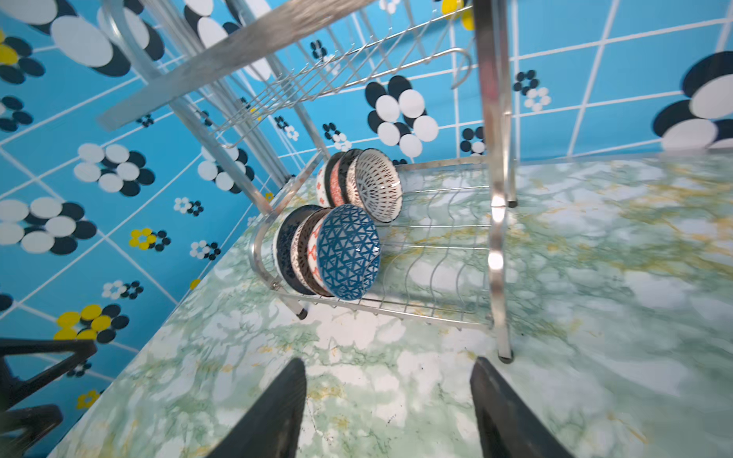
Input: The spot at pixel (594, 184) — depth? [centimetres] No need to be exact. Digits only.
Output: 39
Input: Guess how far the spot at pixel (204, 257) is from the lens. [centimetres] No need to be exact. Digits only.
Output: 74
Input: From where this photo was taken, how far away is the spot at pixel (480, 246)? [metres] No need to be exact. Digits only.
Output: 0.40
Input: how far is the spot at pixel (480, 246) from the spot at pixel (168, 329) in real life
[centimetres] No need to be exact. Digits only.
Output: 60
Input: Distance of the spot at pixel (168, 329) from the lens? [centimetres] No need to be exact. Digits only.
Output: 54
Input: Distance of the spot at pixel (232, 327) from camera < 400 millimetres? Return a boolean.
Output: false
